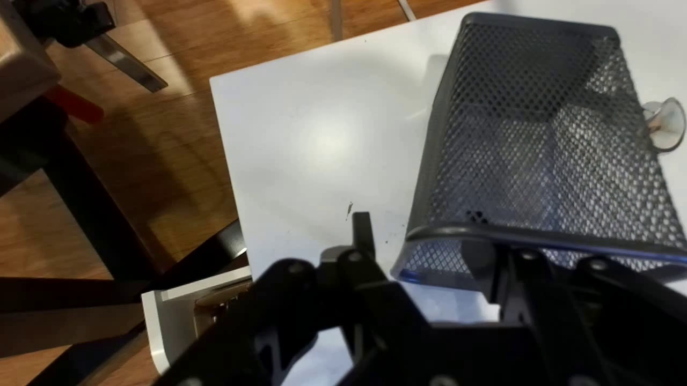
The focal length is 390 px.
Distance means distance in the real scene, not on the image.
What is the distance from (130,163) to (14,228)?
1.101 ft

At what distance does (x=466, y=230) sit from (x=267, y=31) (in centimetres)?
109.1

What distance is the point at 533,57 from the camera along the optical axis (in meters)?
0.180

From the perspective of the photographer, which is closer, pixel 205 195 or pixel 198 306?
pixel 198 306

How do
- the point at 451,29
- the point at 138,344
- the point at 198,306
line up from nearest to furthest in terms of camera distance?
1. the point at 451,29
2. the point at 198,306
3. the point at 138,344

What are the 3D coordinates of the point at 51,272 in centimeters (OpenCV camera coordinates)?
(-75.2, 19.7, 100.5)

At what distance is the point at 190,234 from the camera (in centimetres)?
100.7

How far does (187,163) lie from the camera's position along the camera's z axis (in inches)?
41.14

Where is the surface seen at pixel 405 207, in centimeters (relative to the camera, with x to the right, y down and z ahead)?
(3.4, 0.7, 22.7)

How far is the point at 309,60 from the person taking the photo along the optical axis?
0.817ft

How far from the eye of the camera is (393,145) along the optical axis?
0.771 ft

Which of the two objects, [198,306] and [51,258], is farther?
[51,258]

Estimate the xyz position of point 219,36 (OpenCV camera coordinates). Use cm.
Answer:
(-35.2, -44.5, 109.5)

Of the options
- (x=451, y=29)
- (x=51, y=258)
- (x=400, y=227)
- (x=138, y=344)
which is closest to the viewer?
(x=400, y=227)

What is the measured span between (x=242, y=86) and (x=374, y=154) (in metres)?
0.095

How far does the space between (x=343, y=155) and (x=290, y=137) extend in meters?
0.035

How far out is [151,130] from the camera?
1.065 m

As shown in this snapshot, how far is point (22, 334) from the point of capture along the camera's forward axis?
506mm

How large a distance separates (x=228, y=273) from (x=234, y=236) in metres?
0.366

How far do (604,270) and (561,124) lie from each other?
0.076 metres

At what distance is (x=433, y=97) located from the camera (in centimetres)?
24.0

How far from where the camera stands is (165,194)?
3.380 ft
